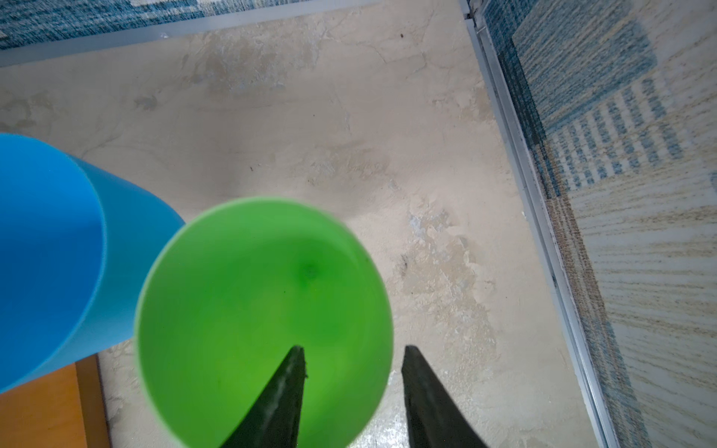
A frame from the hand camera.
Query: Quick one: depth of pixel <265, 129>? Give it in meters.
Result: I'd estimate 0.270 meters.
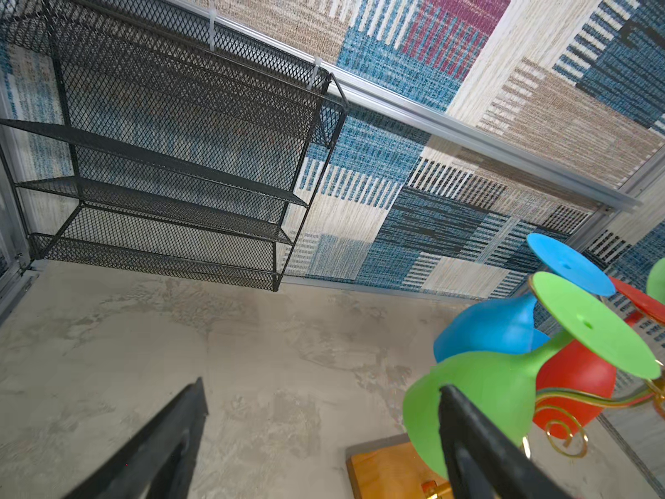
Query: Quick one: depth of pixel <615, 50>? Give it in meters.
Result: I'd estimate 0.483 meters.
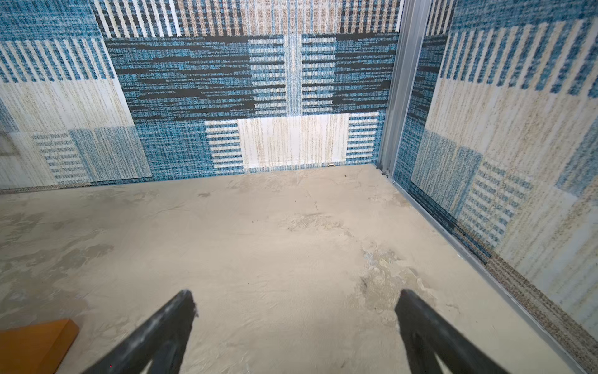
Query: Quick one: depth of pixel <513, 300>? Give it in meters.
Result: I'd estimate 0.279 meters.
